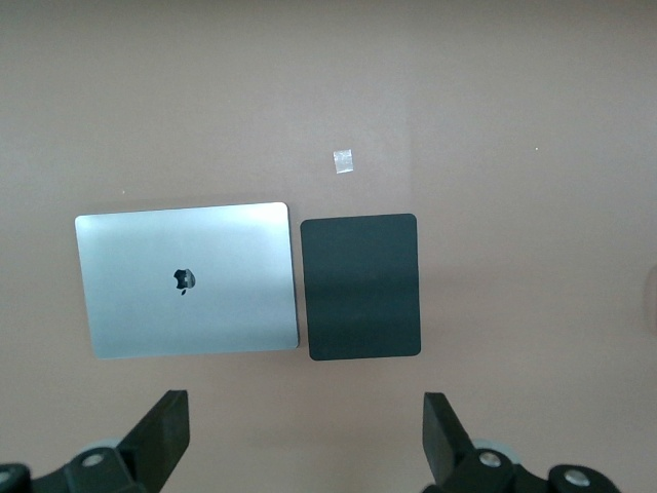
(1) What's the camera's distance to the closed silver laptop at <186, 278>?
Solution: Around 570 mm.
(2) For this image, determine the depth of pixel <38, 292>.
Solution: Around 584 mm.
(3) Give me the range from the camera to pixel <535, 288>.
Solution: Around 571 mm.
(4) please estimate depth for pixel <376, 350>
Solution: Around 587 mm.
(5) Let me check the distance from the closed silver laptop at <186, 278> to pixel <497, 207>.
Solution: Around 452 mm.
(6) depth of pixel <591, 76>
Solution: Around 530 mm.
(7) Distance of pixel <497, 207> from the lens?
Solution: Around 556 mm.
